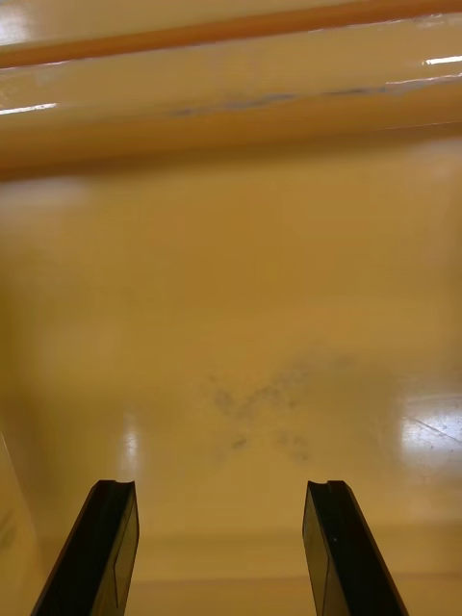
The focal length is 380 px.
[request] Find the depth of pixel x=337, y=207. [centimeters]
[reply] 17.3 centimeters
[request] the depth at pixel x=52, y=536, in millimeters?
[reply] 242 millimeters
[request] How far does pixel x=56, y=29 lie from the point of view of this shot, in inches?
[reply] 3.9 inches
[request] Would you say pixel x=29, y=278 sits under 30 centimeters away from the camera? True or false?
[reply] true
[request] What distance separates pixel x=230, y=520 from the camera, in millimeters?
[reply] 234 millimeters
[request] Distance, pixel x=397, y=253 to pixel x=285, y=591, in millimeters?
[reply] 221 millimeters
